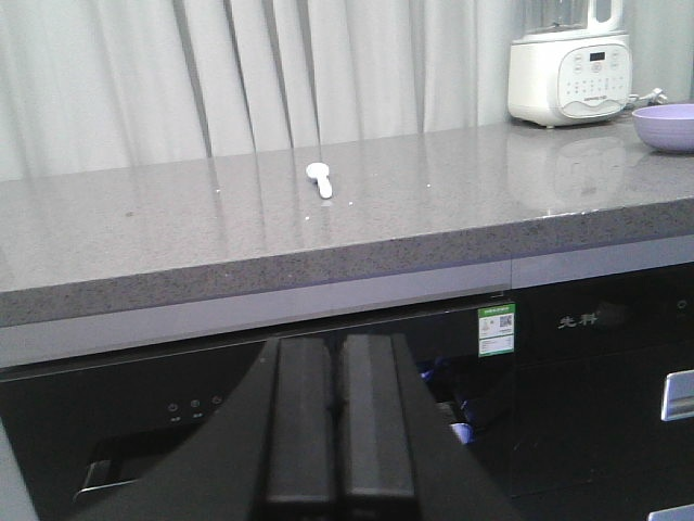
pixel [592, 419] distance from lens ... 721 mm
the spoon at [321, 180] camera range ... 801 mm
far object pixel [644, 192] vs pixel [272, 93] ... pixel [272, 93]
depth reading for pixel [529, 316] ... 657 mm
